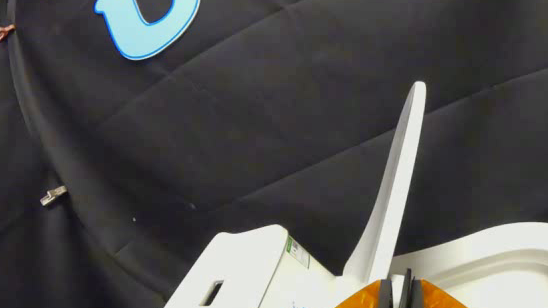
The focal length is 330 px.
[request] Say which is nearer to the lens: pixel column 144, row 243 or pixel column 539, row 299.
[reply] pixel column 539, row 299
[request] Would you say pixel column 251, row 292 sits under 300 millimeters away from the camera? Yes or no?
[reply] no
[request] Is it pixel column 190, row 127 or pixel column 546, row 294 that's closer to the camera?
[reply] pixel column 546, row 294
[request] How far away from the viewer does pixel column 207, row 152 sit?
[reply] roughly 826 millimeters
[request] the depth at pixel column 340, row 176?
[reply] roughly 768 millimeters
